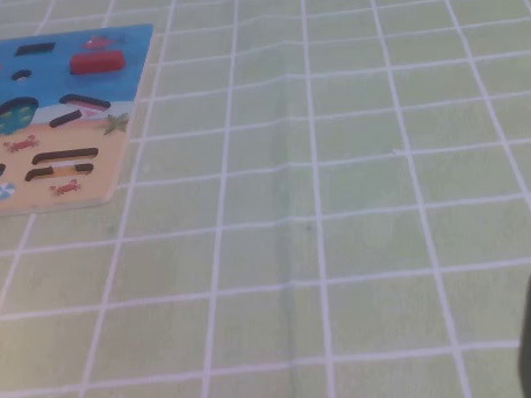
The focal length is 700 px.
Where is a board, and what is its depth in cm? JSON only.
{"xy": [36, 132], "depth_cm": 40.2}
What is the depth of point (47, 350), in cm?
28.6
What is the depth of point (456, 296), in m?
0.28
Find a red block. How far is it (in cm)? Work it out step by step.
Pixel: (85, 63)
Edges: (70, 65), (124, 59)
Size in pixels = sqrt((124 - 70)**2 + (65 - 59)**2) = 54 px
Actual size ~ 3.4 cm
Depth = focal length * actual size / size in pixels = 700 * 3.4 / 54 = 44.1 cm
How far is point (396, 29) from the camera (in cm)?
44.3
